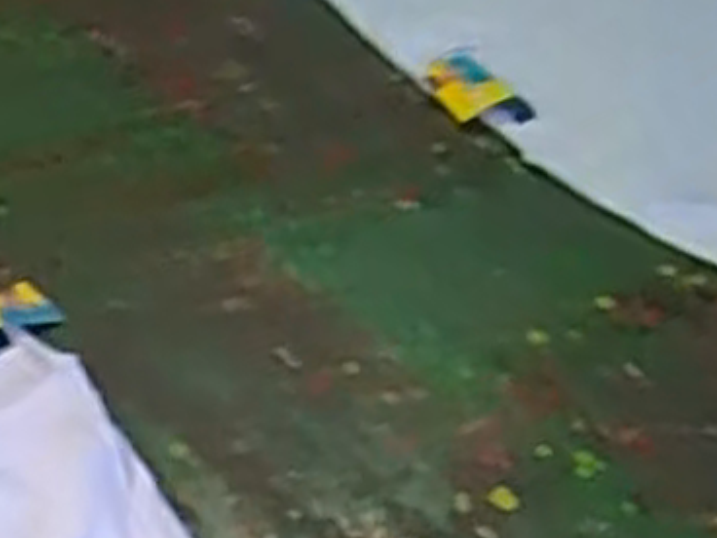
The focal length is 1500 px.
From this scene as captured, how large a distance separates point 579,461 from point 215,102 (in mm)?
364

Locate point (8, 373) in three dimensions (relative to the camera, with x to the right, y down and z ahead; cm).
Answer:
(-17.8, 5.3, 75.2)

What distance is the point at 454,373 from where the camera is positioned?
0.810 metres

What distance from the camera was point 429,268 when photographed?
883 millimetres

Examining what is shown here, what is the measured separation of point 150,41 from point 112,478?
1.423ft

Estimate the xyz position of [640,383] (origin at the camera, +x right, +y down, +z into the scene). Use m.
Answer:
(0.149, 0.061, 0.825)

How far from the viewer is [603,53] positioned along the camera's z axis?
1094 millimetres

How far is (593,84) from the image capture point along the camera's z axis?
1064mm

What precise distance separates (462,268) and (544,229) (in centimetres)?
7.3

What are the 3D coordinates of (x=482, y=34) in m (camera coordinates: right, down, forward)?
(0.089, -0.170, 1.107)

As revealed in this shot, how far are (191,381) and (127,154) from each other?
0.207 metres

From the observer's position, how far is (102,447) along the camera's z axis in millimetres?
716

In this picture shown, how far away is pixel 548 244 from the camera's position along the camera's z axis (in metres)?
0.911

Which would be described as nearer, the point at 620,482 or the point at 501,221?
the point at 620,482

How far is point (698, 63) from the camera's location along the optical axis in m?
1.098

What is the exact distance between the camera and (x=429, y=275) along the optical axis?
0.875 meters

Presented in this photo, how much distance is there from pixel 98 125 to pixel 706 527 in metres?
0.446

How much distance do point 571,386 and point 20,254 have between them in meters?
0.312

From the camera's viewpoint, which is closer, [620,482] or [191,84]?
[620,482]

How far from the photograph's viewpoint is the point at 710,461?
78.8 centimetres
